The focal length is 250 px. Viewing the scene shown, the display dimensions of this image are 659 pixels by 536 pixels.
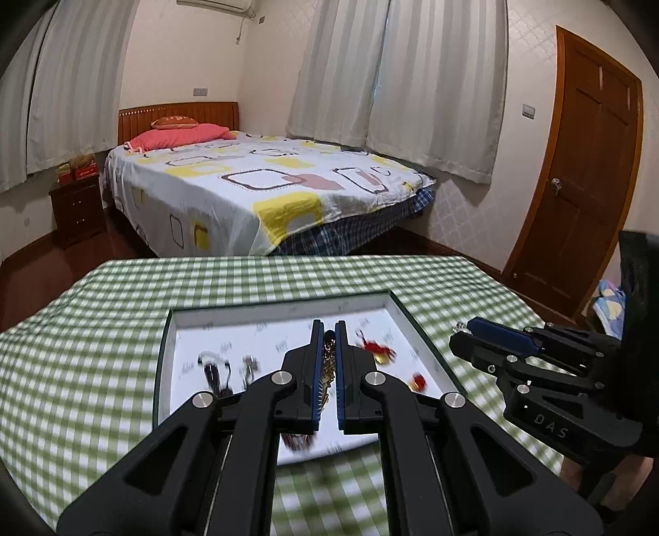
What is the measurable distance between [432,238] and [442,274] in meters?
1.318

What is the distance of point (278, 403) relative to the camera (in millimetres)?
69

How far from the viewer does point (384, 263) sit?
1.870 feet

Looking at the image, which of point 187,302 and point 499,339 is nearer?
point 499,339

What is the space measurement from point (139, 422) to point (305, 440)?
0.185 meters

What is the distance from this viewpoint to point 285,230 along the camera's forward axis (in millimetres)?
587

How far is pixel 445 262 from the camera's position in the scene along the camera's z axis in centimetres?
61.9

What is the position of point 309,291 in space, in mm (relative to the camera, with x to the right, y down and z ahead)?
(-35, 45, 447)

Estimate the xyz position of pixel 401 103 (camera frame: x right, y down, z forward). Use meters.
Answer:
(0.483, -1.094, 1.411)

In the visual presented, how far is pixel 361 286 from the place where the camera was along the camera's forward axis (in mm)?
483

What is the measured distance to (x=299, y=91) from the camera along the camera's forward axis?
1.763 meters

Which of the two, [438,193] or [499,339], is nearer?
[499,339]

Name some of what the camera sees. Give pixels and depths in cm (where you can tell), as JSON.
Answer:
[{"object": "gold chain", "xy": [328, 373]}, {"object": "white tray", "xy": [213, 319], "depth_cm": 31.5}, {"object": "wooden door", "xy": [585, 185]}, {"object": "nightstand", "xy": [78, 210]}, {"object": "bed", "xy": [263, 185], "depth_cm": 67.8}]

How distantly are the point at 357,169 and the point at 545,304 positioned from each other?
168.6cm

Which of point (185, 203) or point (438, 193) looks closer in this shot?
point (185, 203)

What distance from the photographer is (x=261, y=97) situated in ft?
6.919

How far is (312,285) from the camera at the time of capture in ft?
1.526

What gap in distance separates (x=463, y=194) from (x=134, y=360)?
1821 mm
